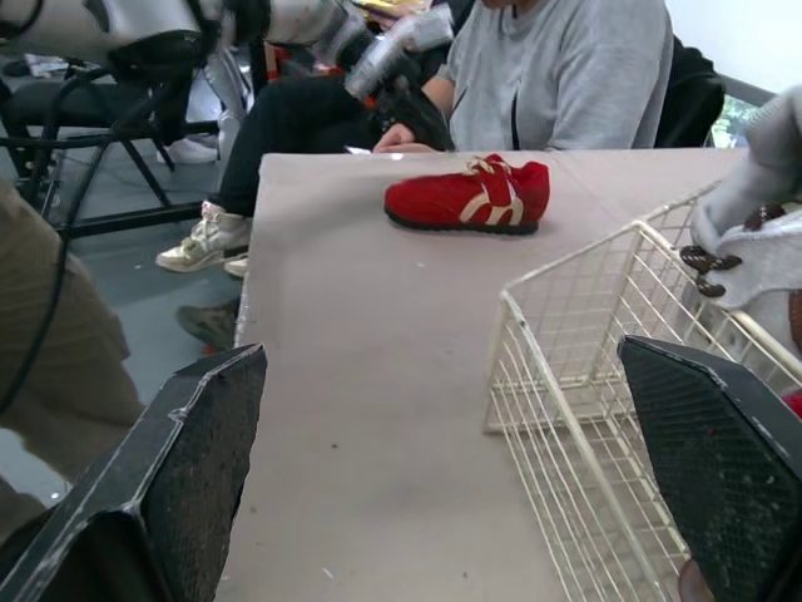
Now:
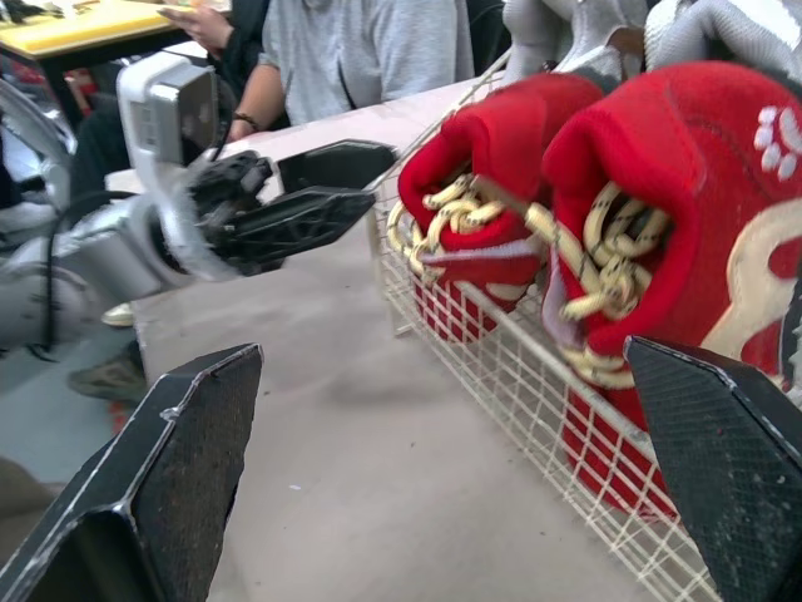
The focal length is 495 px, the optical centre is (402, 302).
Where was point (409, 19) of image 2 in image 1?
[603, 71]
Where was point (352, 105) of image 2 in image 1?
[515, 140]
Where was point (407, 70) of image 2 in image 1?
[585, 123]
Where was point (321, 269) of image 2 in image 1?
[430, 321]
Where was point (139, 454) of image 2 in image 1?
on the gripper
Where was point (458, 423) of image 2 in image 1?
[521, 571]
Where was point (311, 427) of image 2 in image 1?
[363, 506]
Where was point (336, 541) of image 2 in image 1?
out of view
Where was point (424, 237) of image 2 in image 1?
moved
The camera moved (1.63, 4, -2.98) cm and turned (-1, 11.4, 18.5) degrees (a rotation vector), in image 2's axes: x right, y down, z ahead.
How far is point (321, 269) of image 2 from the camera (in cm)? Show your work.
Match in image 1: (430, 321)
Lens distortion: small
With the camera's turn undone = (430, 321) rotated by (1, -11.4, -18.5) degrees = (336, 319)
Disparity in y = 319 - 269 = 50 px
Pixels from centre = 319 - 302 = 17 px
Depth = (focal length * move down - pixels from centre * move ahead) / disparity = (495 * 4 - 17 * (-2.98)) / 50 = (1980 - (-50.66)) / 50 = 2030.66 / 50 = 40.6 cm
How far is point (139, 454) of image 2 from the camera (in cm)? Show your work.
Match in image 1: it moves with the camera, so can't triangulate
Estimated depth ~ 6.2 cm
